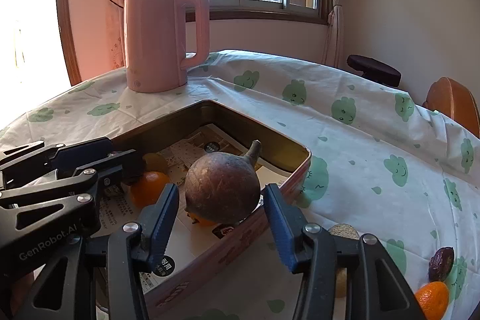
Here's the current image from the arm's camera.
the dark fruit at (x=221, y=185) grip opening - 3.7 cm
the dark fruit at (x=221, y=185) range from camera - 9.0 cm
